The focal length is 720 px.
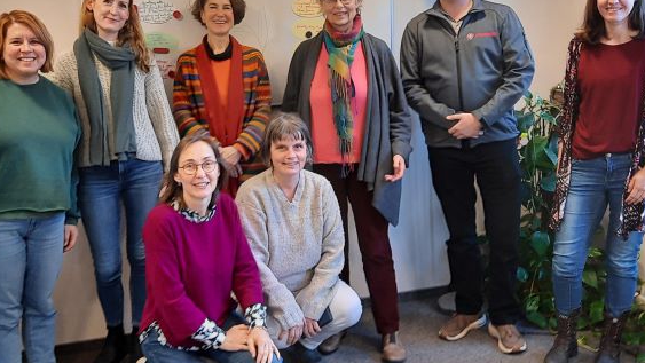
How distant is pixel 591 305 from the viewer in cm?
299

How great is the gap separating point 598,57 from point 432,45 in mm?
612

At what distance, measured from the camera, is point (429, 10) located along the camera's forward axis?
2.76 metres

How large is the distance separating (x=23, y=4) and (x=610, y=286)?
2384 millimetres

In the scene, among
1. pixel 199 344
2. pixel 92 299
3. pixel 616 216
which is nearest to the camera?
pixel 199 344

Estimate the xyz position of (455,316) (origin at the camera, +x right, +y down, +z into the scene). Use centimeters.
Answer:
(55, 56, 300)

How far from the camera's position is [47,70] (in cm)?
233

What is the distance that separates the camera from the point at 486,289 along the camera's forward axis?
313cm

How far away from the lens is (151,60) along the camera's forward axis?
2590 mm

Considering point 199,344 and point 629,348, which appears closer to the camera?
point 199,344

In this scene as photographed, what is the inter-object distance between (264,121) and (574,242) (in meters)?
1.21

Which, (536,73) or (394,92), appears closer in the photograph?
(394,92)

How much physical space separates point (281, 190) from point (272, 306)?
39 centimetres

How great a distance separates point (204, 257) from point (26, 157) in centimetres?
65

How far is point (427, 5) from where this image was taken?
3.19 metres

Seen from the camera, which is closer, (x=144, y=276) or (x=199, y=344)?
(x=199, y=344)

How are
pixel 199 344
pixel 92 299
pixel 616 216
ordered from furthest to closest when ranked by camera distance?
pixel 92 299 > pixel 616 216 > pixel 199 344

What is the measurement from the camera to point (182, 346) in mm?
2088

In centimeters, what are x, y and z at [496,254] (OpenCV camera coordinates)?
(68, 29, 283)

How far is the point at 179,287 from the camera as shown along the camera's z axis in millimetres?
2039

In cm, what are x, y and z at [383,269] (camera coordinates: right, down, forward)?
(23, 34, 274)

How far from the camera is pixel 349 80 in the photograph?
2.62m

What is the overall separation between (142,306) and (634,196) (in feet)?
5.87
